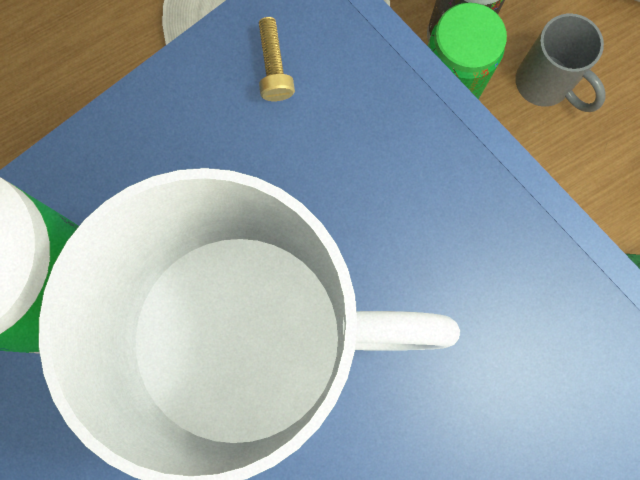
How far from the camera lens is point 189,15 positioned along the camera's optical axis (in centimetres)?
79.3

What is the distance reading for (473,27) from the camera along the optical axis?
25.51 inches

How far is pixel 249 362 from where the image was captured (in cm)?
27.3

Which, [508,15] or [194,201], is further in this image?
[508,15]

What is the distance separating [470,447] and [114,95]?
0.709ft

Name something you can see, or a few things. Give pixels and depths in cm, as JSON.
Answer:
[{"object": "mug", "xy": [567, 50], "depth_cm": 76.4}]

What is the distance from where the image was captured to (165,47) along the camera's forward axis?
305mm

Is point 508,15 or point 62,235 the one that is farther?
point 508,15

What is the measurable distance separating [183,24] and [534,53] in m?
0.402

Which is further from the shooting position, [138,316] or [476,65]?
[476,65]

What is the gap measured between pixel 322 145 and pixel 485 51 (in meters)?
0.406

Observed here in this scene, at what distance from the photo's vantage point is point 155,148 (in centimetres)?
29.6

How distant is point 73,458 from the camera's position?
0.885 feet

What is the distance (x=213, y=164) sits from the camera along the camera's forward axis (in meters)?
0.294

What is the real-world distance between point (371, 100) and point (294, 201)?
122 millimetres

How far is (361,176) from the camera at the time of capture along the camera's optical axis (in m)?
0.293

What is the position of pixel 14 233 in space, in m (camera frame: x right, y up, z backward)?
(-0.091, 0.002, -0.200)

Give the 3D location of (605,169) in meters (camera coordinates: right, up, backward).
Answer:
(0.328, 0.081, -0.767)
